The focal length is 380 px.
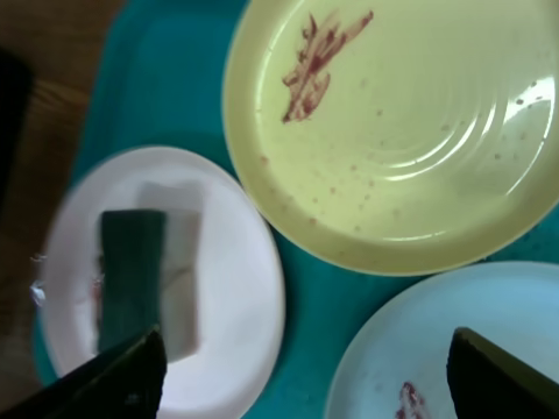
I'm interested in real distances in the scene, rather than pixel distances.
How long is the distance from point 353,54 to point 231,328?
0.183m

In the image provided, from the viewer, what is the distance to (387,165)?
0.690 ft

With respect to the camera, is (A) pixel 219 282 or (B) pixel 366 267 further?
(A) pixel 219 282

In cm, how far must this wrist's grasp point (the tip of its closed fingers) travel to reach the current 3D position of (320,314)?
13.4

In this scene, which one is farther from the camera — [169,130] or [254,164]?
[169,130]

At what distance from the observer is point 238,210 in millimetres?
245

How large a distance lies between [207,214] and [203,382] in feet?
0.359

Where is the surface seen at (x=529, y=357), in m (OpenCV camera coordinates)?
(0.125, 0.075, 0.180)

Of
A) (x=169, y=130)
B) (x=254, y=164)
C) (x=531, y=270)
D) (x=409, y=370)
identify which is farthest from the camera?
(x=169, y=130)

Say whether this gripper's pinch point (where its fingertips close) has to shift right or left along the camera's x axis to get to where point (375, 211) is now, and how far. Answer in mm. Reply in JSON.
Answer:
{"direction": "right", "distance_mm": 49}

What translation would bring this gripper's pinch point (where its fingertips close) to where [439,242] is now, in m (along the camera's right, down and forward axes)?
(0.079, -0.017, 0.102)

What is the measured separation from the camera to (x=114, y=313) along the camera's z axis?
0.239 m

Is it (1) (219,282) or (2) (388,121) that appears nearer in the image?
(2) (388,121)

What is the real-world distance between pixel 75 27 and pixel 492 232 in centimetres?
34.8

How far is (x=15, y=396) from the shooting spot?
0.321 meters

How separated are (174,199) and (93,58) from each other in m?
0.144

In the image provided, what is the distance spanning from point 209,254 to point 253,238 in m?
0.035

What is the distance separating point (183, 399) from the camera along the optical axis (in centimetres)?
25.3

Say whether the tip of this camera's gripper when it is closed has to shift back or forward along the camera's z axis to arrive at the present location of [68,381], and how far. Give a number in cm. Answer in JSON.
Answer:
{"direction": "back", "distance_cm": 2.7}

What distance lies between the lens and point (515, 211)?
179 mm

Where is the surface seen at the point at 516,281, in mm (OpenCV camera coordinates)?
(119, 36, 180)

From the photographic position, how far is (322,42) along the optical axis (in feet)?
0.708

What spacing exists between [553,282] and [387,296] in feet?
0.270

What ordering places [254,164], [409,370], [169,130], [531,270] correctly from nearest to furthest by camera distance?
[531,270], [409,370], [254,164], [169,130]

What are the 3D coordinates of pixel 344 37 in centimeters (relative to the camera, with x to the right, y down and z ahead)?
(3.7, -9.8, 21.2)

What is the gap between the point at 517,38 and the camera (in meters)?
0.172

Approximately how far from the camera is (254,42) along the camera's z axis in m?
0.220
